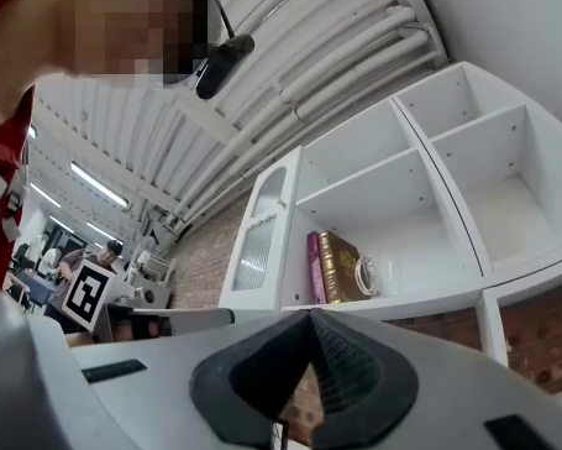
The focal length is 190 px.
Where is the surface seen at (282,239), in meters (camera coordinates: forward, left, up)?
(0.520, -0.003, -0.040)

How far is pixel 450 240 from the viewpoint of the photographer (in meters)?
0.35

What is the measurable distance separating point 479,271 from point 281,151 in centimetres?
155.1

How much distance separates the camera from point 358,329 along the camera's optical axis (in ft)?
0.26

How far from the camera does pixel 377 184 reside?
448 mm

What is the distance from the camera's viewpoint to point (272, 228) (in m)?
0.60

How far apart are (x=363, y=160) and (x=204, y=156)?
6.801 feet

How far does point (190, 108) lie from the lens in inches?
58.67

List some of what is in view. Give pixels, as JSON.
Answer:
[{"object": "corrugated metal roof", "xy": [285, 3]}]

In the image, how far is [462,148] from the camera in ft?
0.95

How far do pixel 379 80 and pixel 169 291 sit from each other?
3.26 metres

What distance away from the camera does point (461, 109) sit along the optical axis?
40.7 cm

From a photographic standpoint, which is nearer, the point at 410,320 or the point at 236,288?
the point at 410,320

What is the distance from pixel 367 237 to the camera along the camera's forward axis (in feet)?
1.95

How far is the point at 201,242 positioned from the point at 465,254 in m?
2.57

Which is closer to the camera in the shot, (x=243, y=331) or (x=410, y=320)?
(x=243, y=331)

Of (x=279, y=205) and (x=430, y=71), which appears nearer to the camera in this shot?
(x=279, y=205)

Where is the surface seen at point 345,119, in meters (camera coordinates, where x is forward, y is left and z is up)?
(1.186, -0.451, 0.774)
